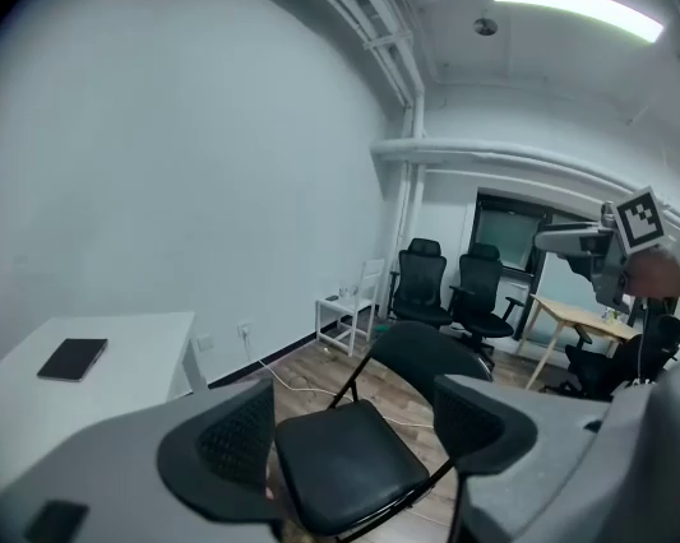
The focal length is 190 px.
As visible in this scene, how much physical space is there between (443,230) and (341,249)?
1.261 meters

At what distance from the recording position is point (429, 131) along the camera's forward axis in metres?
1.848

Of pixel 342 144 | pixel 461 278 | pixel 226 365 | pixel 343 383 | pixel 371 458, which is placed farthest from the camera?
pixel 461 278

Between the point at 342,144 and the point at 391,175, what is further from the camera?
the point at 391,175

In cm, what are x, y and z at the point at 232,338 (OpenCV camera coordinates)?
(-68.5, 41.2, 109.7)

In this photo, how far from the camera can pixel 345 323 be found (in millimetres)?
2217

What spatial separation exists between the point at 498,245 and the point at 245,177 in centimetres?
280.6

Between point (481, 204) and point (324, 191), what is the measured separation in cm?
196.1

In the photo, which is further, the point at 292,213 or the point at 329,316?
the point at 329,316

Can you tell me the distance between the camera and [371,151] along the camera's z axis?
196.2cm

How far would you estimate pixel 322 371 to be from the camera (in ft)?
4.453

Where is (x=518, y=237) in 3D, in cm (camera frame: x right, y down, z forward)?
(228.4, -49.2, 189.0)

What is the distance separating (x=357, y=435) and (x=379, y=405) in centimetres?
67.4

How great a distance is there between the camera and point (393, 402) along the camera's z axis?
1094 mm

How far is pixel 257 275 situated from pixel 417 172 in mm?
2008

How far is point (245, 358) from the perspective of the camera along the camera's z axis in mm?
1190

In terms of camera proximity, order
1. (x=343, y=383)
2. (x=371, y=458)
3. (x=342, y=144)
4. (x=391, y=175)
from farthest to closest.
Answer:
(x=391, y=175)
(x=342, y=144)
(x=343, y=383)
(x=371, y=458)

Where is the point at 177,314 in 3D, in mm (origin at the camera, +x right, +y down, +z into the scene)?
(-504, 121, 494)

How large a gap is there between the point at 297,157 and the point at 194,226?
31.64 inches

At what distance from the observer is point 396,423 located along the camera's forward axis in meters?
0.917

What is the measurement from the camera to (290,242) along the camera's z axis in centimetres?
135.2

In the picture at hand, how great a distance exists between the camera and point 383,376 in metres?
1.348

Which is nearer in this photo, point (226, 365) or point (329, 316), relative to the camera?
point (226, 365)
